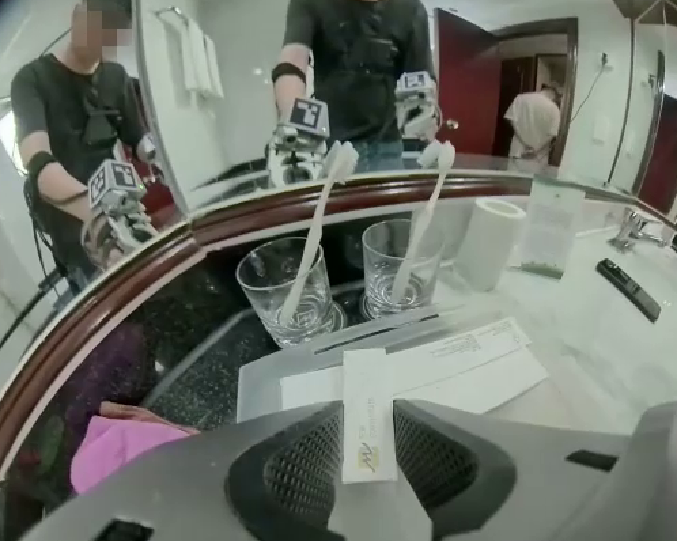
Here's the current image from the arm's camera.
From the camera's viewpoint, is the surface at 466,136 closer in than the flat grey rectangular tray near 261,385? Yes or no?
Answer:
No
